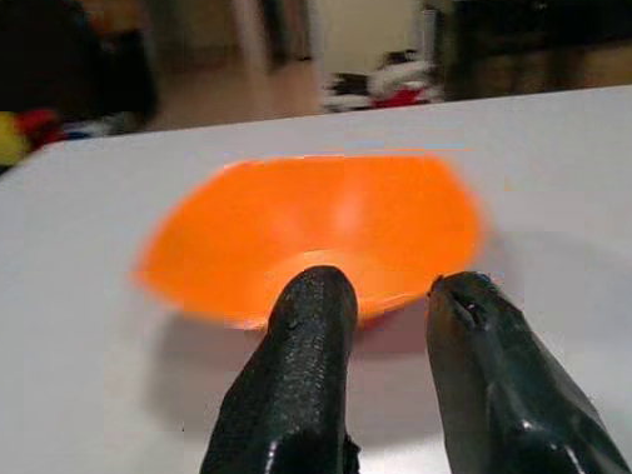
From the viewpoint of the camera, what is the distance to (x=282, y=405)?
6.2 centimetres

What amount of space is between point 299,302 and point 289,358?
1.3 cm

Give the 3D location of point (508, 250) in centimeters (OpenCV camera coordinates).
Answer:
(13.0, 0.9, 33.5)

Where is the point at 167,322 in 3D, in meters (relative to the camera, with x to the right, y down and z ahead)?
(-0.089, 0.051, 0.312)

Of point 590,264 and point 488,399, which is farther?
point 590,264

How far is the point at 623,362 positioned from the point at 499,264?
0.097 metres

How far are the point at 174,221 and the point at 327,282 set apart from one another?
0.777 feet

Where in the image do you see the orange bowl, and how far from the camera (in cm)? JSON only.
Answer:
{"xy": [318, 219], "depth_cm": 35.1}

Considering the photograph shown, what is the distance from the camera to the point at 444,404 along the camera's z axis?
3.09 inches

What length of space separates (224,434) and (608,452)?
4.7 cm

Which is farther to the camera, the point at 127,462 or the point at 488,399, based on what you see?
the point at 127,462

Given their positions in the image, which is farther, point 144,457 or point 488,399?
point 144,457

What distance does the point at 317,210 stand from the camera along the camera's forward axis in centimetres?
35.2

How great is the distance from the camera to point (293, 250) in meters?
0.344

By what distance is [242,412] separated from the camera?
0.065m

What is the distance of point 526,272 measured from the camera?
0.314m

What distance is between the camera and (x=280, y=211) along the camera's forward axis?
0.349m

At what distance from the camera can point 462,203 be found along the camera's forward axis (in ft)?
0.969
